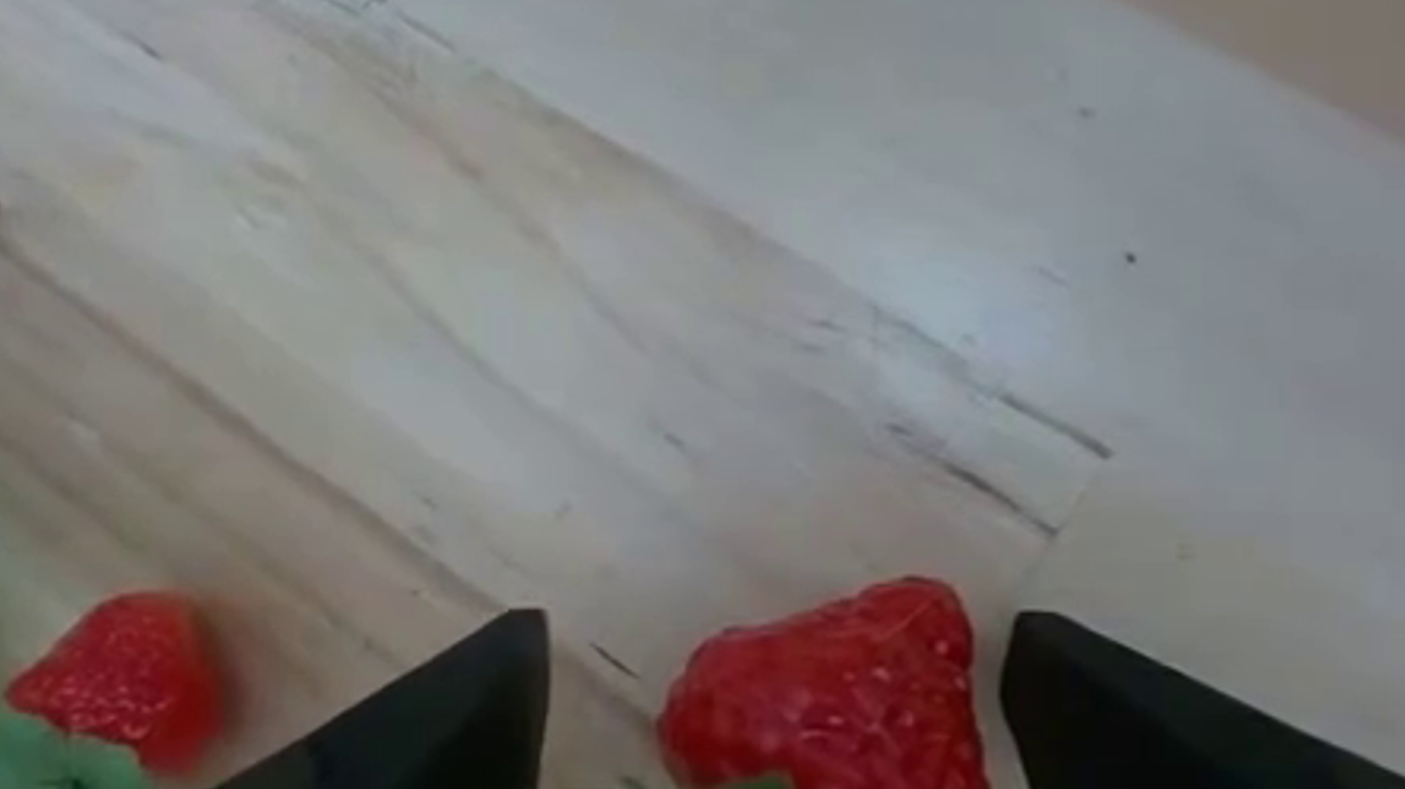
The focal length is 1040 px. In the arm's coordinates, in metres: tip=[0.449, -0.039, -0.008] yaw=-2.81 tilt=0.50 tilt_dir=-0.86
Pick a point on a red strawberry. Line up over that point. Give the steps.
Red strawberry: pixel (828, 733)
Spot straight below the gripper: (788, 657)
Gap right in the image ≈ 0.006 m
Gap up in the image ≈ -0.005 m
Image right, in the arm's axes = (cos(yaw), sin(yaw)) = (cos(-2.81), sin(-2.81)) = (-0.946, -0.326)
Image up, in the arm's axes = (-sin(yaw), cos(yaw)) = (0.326, -0.946)
Move = gap right × image right + gap up × image up = 0.006 × (-0.946, -0.326) + (-0.005) × (0.326, -0.946) = (-0.007, 0.003) m
New position = tip + move = (0.449, -0.039) + (-0.007, 0.003) = (0.442, -0.036) m
Length of the move = √((-0.007)² + 0.003²) = 0.008 m
Lined up before moving (within 0.02 m)? 0.008 < 0.02, so yes
